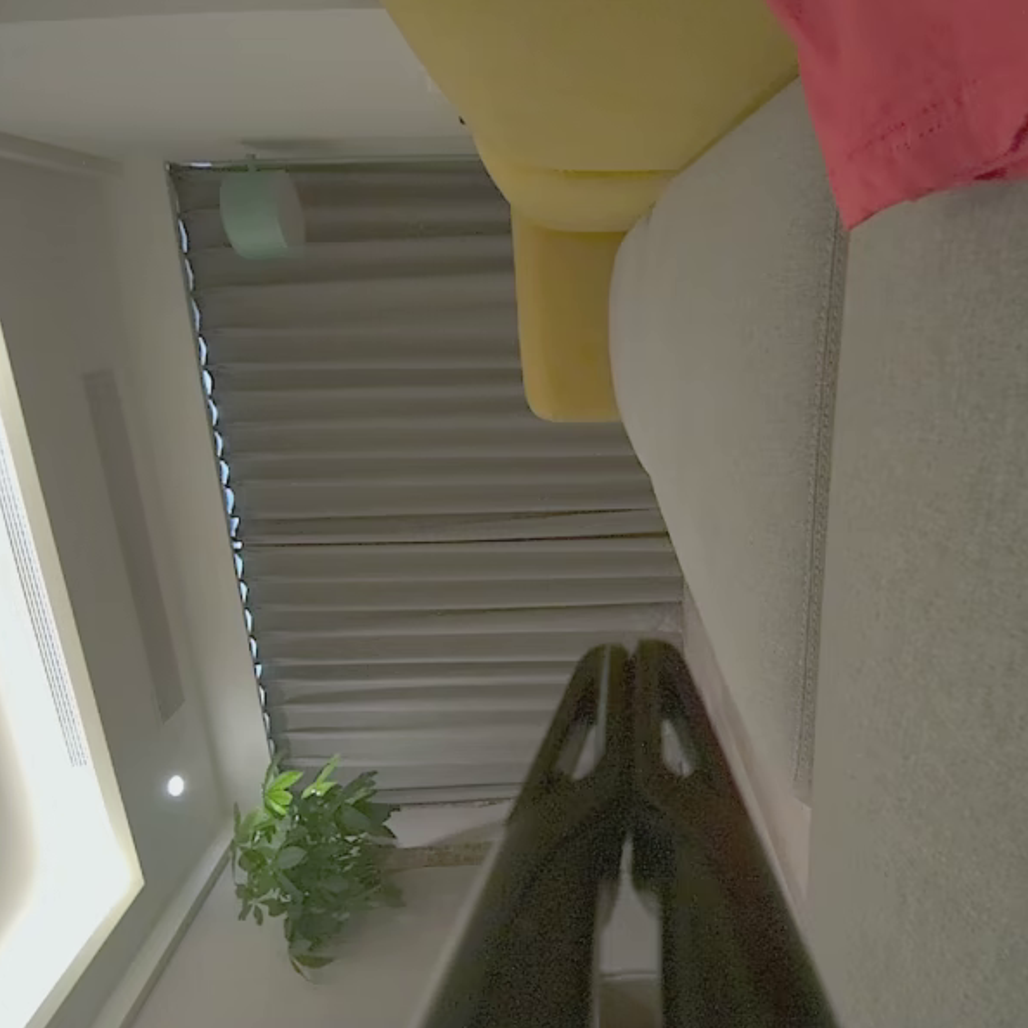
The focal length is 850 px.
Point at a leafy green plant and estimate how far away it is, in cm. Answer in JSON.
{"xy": [310, 847], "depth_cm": 338.2}
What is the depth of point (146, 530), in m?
3.57
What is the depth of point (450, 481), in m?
3.79
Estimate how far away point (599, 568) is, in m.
3.96
